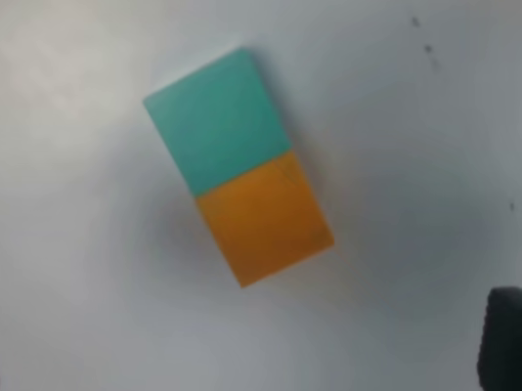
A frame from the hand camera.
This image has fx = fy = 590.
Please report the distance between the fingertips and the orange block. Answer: 10.0 centimetres
